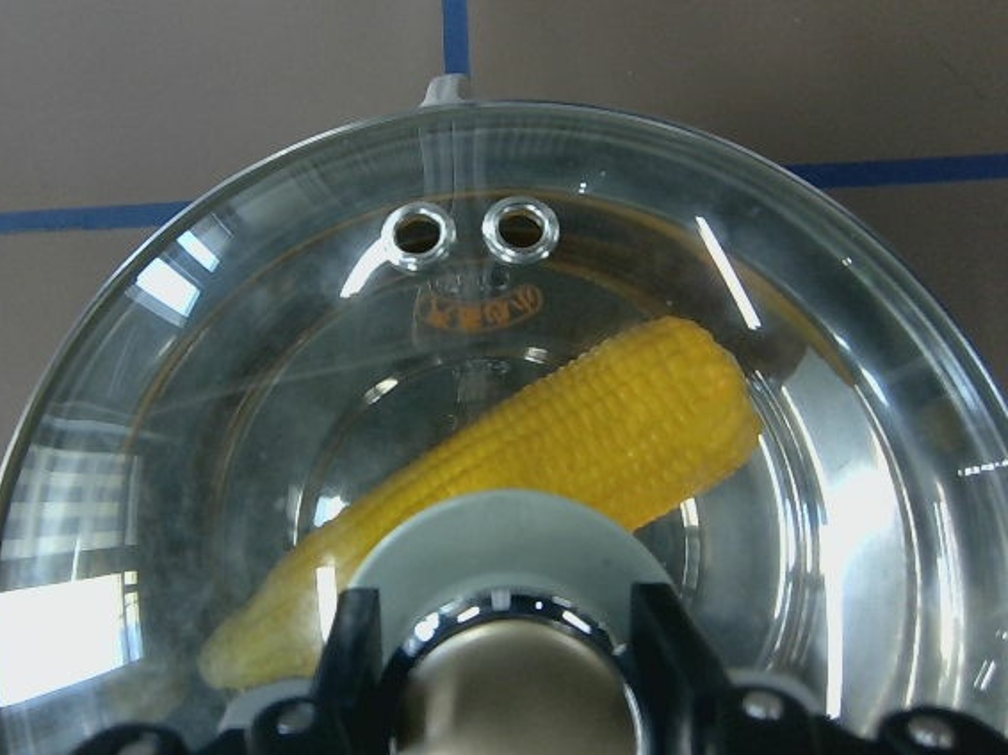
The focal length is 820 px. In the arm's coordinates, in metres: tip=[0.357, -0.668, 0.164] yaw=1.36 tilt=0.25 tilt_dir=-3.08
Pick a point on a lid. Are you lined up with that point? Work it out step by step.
Lid: pixel (227, 364)
Spot straight below the gripper: (504, 631)
Error right in the image ≈ -0.076 m
Error up in the image ≈ 0.059 m
Image right, in the arm's axes = (cos(yaw), sin(yaw)) = (cos(1.36), sin(1.36)) = (0.209, 0.978)
Image up, in the arm's axes = (-sin(yaw), cos(yaw)) = (-0.978, 0.209)
Move = error right × image right + error up × image up = -0.076 × (0.209, 0.978) + 0.059 × (-0.978, 0.209) = (-0.074, -0.062) m
Goal = tip + move = (0.357, -0.668) + (-0.074, -0.062) = (0.283, -0.730) m
Distance to move = √((-0.074)² + (-0.062)²) = 0.097 m
Lined up (within 0.02 m)? 0.097 ≥ 0.02, so no
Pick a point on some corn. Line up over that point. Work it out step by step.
Corn: pixel (581, 424)
Spot straight below the gripper: (504, 631)
Error right in the image ≈ 0.022 m
Error up in the image ≈ 0.041 m
Image right, in the arm's axes = (cos(yaw), sin(yaw)) = (cos(1.36), sin(1.36)) = (0.209, 0.978)
Image up, in the arm's axes = (-sin(yaw), cos(yaw)) = (-0.978, 0.209)
Move = error right × image right + error up × image up = 0.022 × (0.209, 0.978) + 0.041 × (-0.978, 0.209) = (-0.036, 0.030) m
Goal = tip + move = (0.357, -0.668) + (-0.036, 0.030) = (0.321, -0.638) m
Distance to move = √((-0.036)² + 0.030²) = 0.047 m
Lined up already (within 0.02 m)? 0.047 ≥ 0.02, so no
